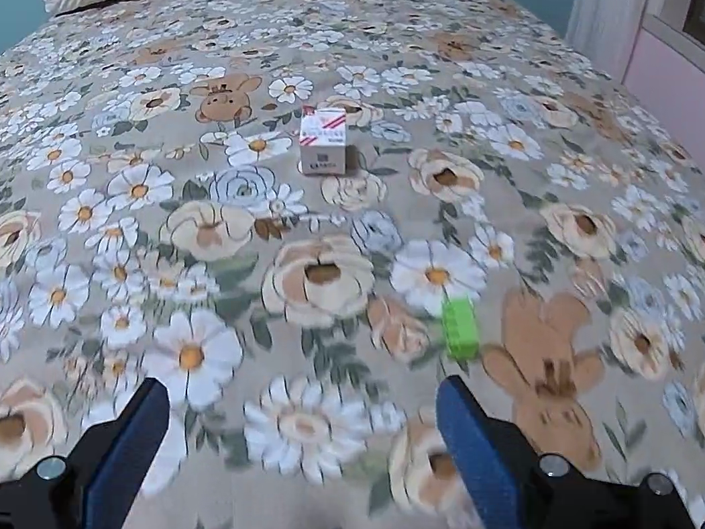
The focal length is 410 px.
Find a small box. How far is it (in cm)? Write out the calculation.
Position in the image: (322, 141)
Edge pixels: (298, 140), (346, 141)
Span in pixels = sqrt((346 - 298)^2 + (141 - 140)^2) = 48 px
Actual span: about 4.6 cm
Depth = focal length * actual span / span in pixels = 410 * 4.6 / 48 = 39.3 cm
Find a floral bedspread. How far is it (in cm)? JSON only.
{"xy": [105, 214], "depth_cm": 38.2}
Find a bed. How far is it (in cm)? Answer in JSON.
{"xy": [38, 242], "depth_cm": 36.0}
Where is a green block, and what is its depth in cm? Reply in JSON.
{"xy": [459, 327], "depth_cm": 27.6}
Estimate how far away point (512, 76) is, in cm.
60.7
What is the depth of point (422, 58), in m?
0.641
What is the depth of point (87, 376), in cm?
27.2
